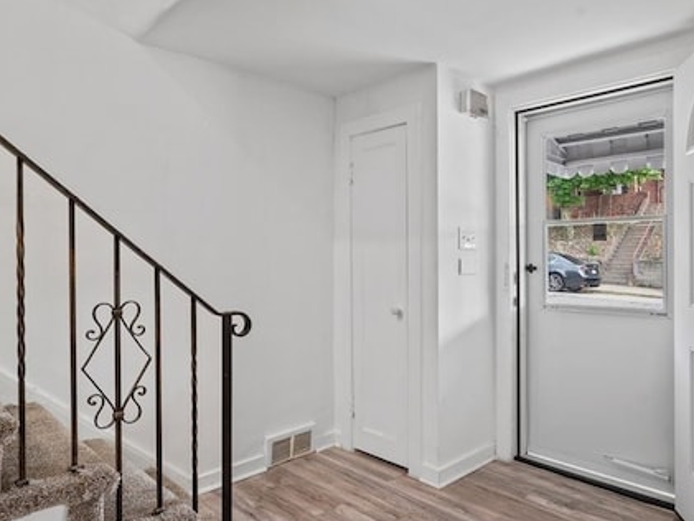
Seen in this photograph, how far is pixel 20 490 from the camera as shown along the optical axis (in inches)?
57.7

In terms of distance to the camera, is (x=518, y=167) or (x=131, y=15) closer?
(x=131, y=15)

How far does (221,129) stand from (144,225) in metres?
0.68

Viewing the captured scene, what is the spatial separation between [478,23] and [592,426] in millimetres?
2211

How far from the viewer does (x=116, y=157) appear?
256 centimetres

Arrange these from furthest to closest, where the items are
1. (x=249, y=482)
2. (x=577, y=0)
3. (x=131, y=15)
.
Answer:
(x=249, y=482) > (x=131, y=15) > (x=577, y=0)

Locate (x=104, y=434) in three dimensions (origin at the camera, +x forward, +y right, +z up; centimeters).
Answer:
(258, -114, -83)

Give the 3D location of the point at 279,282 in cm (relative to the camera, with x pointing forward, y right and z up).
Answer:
(314, -40, -13)

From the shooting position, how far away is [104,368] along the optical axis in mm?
2561

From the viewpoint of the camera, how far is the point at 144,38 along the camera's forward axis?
8.42ft

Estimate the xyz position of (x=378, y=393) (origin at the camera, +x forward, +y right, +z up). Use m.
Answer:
(3.16, 0.20, -0.82)

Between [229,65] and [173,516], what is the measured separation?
2.23 metres

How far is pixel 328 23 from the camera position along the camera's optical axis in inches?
92.8

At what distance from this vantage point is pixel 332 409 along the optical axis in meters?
3.42

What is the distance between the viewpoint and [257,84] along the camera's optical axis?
303 cm

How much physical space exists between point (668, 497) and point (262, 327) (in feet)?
7.64

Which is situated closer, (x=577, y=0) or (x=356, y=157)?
(x=577, y=0)

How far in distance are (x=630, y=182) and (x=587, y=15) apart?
926 millimetres

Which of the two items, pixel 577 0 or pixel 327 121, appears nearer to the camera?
pixel 577 0

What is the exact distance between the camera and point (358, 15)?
227 cm

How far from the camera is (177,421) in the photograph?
9.00ft

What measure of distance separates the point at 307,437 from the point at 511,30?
258cm

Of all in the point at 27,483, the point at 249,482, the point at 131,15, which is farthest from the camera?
the point at 249,482
